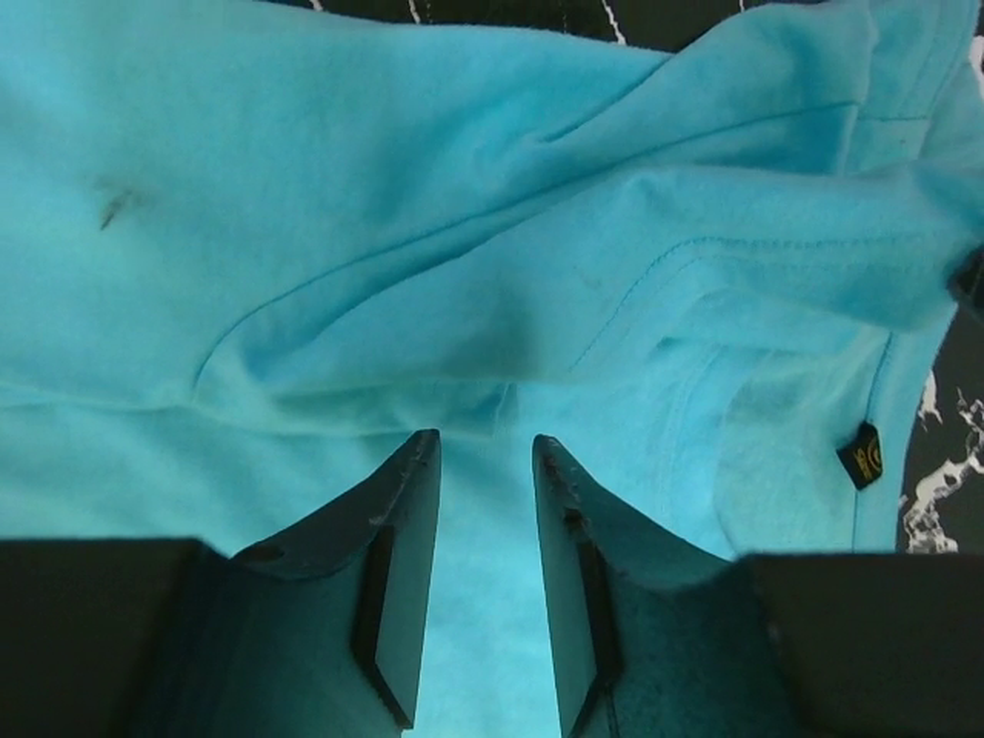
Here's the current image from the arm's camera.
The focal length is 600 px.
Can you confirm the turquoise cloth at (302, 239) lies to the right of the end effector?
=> nope
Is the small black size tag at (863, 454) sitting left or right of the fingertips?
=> The small black size tag at (863, 454)? right.
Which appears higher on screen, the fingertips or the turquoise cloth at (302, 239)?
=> The turquoise cloth at (302, 239) is higher in the shot.
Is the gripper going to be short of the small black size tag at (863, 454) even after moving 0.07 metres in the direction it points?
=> nope
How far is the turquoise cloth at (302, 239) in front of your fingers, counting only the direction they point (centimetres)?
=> 3.5 centimetres more.
